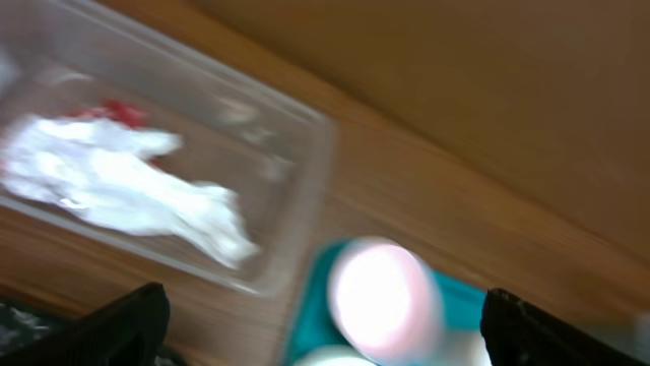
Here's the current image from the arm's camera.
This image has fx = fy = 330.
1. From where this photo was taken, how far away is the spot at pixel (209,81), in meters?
0.327
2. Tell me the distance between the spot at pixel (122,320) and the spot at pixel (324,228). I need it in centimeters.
33.7
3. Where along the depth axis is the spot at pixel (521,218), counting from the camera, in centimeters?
54.6
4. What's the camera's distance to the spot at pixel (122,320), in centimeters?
7.4
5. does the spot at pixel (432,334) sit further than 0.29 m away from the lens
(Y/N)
Y.
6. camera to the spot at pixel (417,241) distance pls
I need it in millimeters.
452
